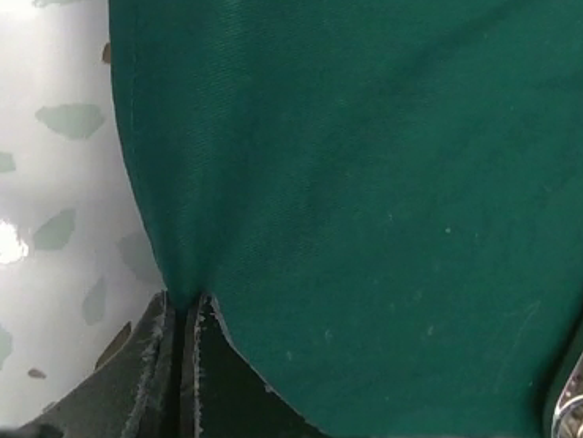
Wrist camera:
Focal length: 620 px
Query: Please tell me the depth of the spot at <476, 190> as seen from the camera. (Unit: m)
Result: 0.198 m
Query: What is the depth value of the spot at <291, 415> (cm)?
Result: 8.0 cm
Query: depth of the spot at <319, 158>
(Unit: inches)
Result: 7.1 in
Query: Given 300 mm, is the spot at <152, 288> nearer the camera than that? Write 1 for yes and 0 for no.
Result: 1
